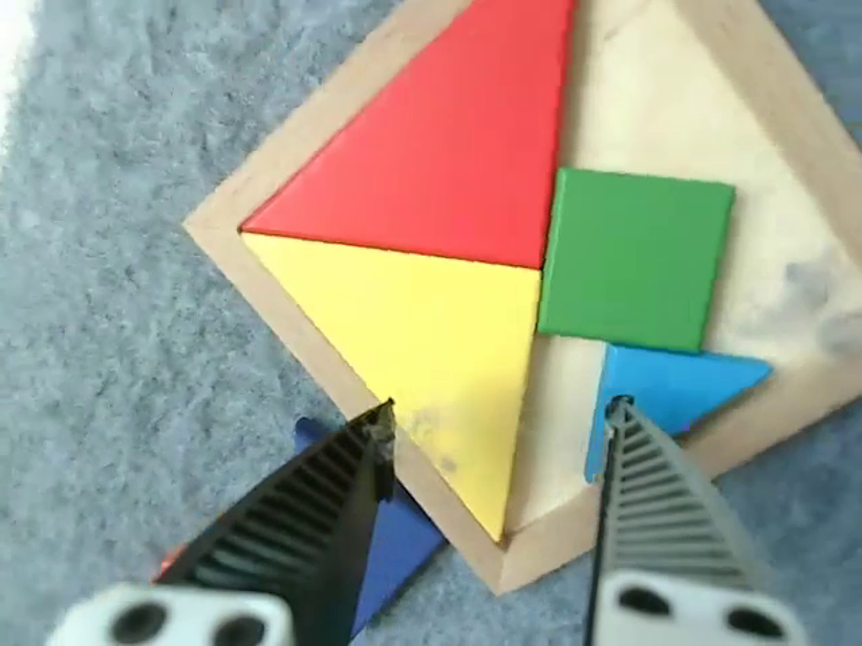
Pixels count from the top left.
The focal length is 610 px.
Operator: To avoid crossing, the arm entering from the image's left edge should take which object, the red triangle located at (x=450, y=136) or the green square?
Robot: the red triangle
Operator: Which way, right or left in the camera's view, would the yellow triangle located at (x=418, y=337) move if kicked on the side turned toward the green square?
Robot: left
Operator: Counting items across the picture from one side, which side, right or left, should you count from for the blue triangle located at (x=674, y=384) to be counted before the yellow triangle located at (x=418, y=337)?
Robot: right
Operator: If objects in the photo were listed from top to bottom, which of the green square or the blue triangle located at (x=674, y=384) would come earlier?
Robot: the green square
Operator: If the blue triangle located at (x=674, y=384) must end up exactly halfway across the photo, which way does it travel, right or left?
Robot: left
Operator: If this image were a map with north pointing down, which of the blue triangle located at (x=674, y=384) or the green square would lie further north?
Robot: the blue triangle
